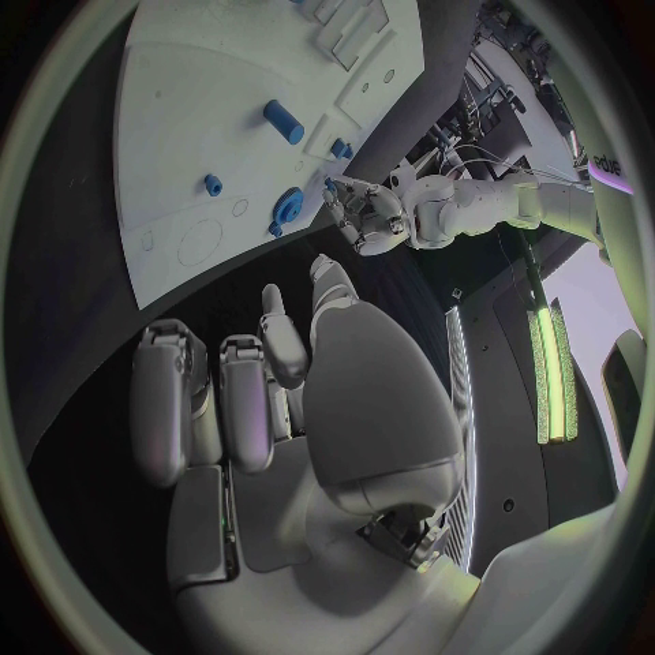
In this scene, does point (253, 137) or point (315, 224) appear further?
point (315, 224)

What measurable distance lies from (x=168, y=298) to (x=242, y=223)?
137 millimetres

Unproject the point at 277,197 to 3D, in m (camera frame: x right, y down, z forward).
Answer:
(-0.069, -0.160, 0.251)

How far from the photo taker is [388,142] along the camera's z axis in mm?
379

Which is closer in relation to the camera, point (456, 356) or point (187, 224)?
point (187, 224)

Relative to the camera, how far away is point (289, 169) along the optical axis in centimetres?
22.0

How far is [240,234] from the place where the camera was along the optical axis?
0.249 metres

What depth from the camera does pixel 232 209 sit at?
0.193 metres

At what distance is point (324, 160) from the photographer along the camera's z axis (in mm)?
262

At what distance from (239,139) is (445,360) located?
9.716 feet

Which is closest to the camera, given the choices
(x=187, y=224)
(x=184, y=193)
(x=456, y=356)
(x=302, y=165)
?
(x=184, y=193)

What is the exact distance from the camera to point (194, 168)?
0.106 metres

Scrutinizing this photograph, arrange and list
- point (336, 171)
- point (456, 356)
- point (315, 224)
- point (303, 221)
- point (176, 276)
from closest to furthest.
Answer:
point (176, 276), point (336, 171), point (303, 221), point (315, 224), point (456, 356)

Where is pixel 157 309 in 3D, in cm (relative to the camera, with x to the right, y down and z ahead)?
(-23.1, -2.0, 19.5)

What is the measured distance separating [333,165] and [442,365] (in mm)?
2584

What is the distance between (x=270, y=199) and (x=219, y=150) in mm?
136

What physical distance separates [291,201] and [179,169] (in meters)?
0.199

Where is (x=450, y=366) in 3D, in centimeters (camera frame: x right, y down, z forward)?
(201.0, 49.2, 243.7)

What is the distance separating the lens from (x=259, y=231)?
0.946 ft

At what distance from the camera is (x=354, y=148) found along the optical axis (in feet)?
0.933

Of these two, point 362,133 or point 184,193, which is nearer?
point 184,193

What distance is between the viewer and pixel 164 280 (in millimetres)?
172
